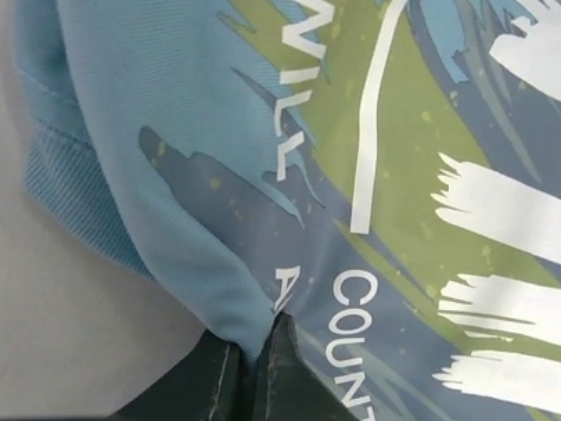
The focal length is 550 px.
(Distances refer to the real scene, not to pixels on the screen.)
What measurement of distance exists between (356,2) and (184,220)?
2.68 inches

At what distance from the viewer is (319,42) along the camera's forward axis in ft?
0.426

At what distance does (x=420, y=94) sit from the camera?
0.489 feet

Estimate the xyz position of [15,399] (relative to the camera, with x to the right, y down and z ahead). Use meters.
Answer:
(-0.066, 0.047, 0.131)

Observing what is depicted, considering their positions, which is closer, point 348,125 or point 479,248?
point 348,125

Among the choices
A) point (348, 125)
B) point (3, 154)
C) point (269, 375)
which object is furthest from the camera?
point (348, 125)

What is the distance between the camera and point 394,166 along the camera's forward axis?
0.484ft

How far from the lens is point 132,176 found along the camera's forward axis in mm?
106

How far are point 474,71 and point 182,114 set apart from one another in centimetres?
8.8

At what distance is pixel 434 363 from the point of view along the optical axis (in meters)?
0.162

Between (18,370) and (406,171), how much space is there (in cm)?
11.2

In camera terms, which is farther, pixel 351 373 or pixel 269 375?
pixel 351 373

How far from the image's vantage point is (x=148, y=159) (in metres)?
0.108

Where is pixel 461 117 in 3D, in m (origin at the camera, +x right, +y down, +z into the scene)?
(0.051, -0.026, 0.155)

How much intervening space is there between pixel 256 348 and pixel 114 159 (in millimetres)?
47

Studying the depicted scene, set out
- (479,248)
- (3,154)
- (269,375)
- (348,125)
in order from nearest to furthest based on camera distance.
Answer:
(269,375) → (3,154) → (348,125) → (479,248)

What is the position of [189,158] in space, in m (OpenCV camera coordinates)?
(-0.019, -0.010, 0.112)

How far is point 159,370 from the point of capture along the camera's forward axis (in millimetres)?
146

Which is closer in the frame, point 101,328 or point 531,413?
point 101,328

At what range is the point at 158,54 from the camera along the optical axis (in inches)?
4.24

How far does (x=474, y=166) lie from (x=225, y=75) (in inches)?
3.19

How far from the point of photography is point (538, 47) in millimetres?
164
